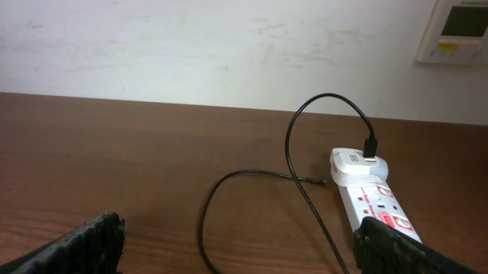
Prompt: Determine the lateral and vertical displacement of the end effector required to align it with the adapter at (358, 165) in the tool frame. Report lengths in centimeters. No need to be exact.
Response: right by 15 centimeters; down by 10 centimeters

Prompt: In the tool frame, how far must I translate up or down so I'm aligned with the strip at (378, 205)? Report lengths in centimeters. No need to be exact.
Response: down by 14 centimeters

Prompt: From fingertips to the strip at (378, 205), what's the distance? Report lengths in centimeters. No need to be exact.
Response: about 28 centimeters

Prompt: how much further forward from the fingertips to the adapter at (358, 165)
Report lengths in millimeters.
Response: about 212 millimeters

